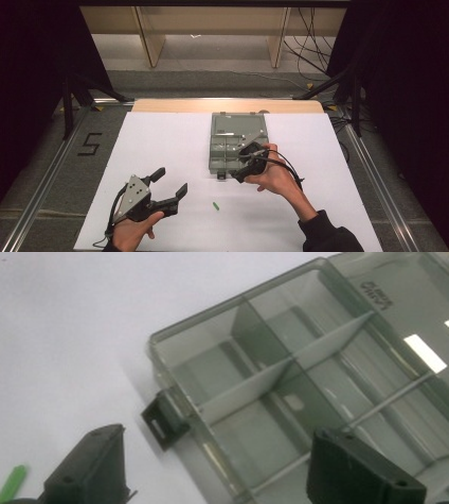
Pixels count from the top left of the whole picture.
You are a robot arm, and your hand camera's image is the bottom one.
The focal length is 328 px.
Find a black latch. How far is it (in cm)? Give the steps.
Pixel: (161, 420)
Endpoints: (152, 401), (176, 439)
Size in the image = √((176 − 152)² + (439 − 401)²) = 45 px
Real size ≈ 2.6 cm
Distance = focal length × real size ÷ size in the image = 328 × 2.6 ÷ 45 = 19.0 cm
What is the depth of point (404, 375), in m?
0.195
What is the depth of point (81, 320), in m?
0.225
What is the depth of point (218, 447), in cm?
15.7
